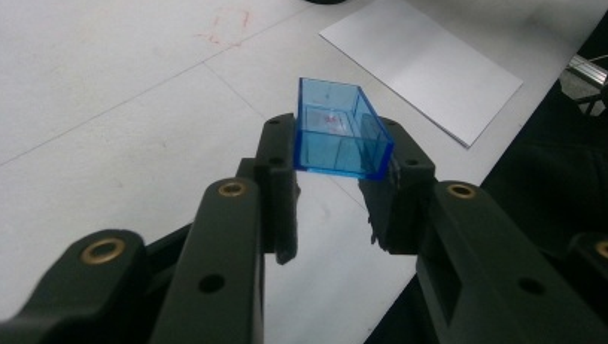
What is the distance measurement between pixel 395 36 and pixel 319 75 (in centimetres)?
9.0

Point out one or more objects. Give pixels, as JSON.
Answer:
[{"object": "clear blue plastic cap", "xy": [339, 130]}]

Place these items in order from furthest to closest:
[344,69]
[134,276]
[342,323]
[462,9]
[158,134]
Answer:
[462,9] → [344,69] → [158,134] → [342,323] → [134,276]

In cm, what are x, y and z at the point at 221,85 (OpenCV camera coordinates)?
(-5.7, -6.0, 22.5)

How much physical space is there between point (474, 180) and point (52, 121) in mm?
268

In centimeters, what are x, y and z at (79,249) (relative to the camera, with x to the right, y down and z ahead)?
(-4.2, 1.5, 6.1)

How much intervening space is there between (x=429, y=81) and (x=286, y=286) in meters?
0.196

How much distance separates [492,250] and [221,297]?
0.164ft

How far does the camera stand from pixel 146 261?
67 mm

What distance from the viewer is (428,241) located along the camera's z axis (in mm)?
84

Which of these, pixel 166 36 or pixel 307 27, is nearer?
pixel 166 36

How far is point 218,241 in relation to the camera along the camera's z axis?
2.51 inches

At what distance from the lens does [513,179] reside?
22.8 centimetres

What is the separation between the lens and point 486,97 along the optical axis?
0.854 ft

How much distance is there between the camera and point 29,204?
0.166m

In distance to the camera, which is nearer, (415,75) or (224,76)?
(224,76)

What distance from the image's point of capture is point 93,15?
0.785 ft

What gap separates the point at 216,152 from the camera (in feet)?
0.651
